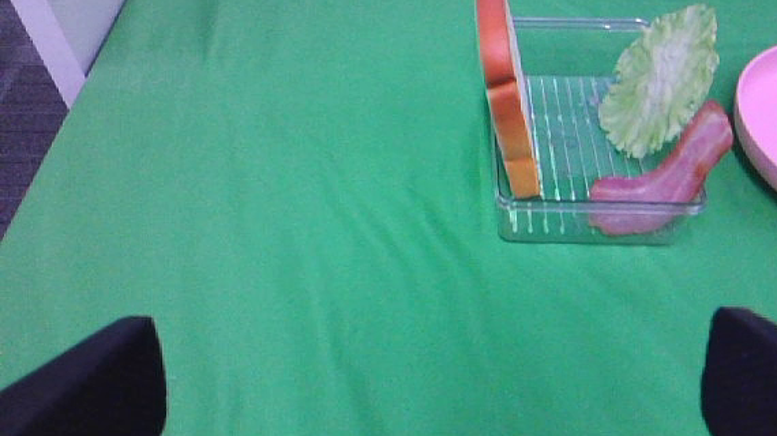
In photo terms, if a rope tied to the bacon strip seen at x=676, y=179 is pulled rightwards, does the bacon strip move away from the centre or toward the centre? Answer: away from the centre
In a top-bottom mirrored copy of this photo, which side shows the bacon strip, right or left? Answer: right
